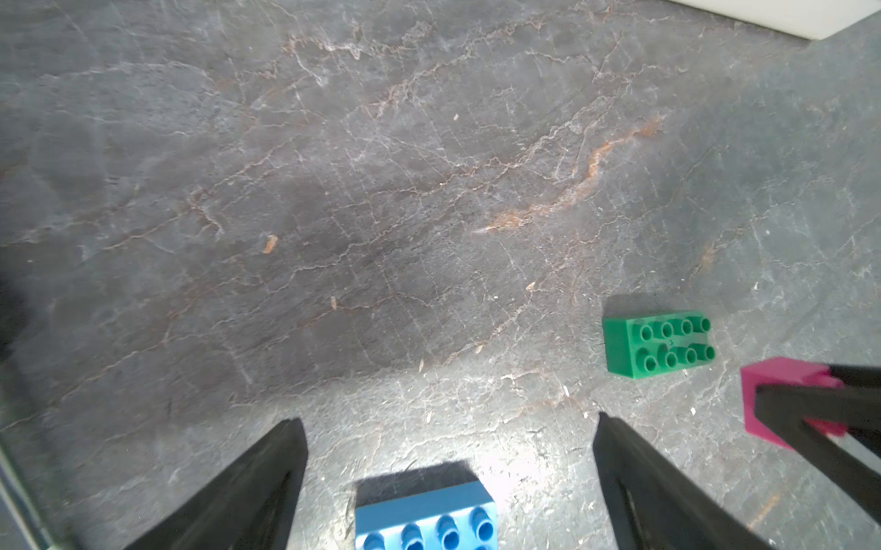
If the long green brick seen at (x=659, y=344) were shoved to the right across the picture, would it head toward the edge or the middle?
The edge.

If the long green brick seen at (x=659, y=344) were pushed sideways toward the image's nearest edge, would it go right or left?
Right.

